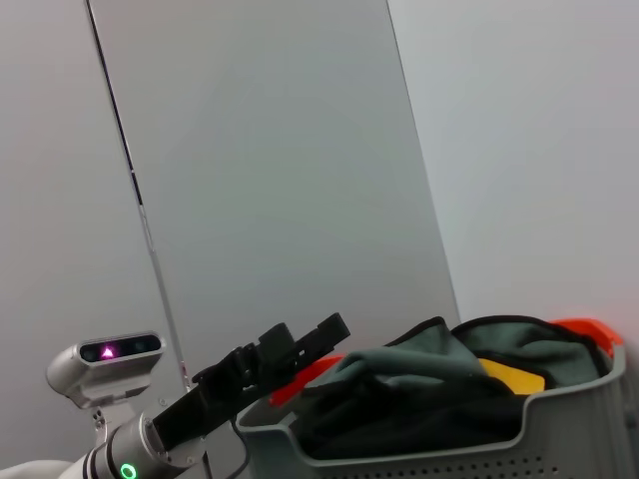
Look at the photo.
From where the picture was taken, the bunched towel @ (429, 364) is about 0.581 metres away.
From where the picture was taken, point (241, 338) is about 0.777 metres away.
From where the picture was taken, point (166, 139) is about 0.762 metres away.
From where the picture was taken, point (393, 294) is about 0.834 metres away.
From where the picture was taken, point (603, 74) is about 0.577 metres away.
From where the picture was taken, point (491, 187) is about 0.744 metres away.
